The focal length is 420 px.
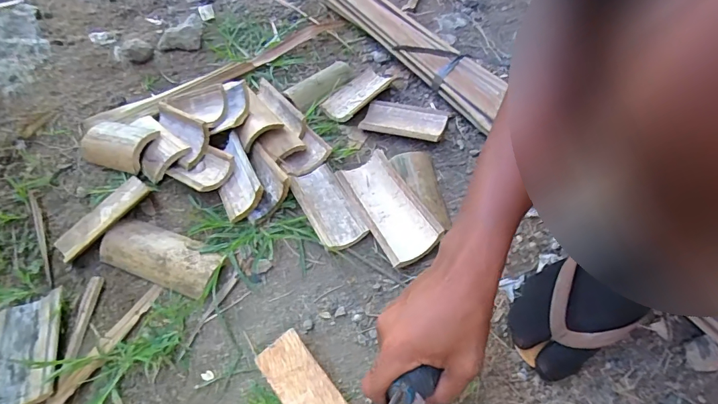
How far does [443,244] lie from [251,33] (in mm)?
670

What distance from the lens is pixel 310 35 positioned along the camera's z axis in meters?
0.799

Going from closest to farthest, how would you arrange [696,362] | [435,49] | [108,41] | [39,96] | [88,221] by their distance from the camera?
[696,362], [88,221], [435,49], [39,96], [108,41]

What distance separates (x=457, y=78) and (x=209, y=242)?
442mm

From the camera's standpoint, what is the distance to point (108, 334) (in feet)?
1.619

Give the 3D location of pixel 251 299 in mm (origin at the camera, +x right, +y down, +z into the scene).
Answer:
(-134, 121, 518)

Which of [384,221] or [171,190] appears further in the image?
[171,190]

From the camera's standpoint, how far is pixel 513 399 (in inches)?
17.63

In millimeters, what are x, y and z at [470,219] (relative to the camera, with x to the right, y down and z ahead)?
(90, 14, 336)

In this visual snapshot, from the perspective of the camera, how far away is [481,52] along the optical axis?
2.558ft

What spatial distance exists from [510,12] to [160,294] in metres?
0.820

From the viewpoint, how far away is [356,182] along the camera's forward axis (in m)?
0.596

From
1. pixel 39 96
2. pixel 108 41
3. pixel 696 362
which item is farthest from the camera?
pixel 108 41

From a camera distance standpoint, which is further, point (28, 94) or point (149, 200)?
point (28, 94)

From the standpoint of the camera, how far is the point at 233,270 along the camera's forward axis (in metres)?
0.530

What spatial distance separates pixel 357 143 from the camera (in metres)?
0.654

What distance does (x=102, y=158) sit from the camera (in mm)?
636

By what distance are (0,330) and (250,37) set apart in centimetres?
61.8

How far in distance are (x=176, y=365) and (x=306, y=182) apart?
278mm

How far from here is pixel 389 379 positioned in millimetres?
304

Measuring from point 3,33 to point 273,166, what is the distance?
65.1 centimetres

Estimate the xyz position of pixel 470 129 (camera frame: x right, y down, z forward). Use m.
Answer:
(0.178, -0.117, 0.669)

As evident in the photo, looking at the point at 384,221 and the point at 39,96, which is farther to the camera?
the point at 39,96
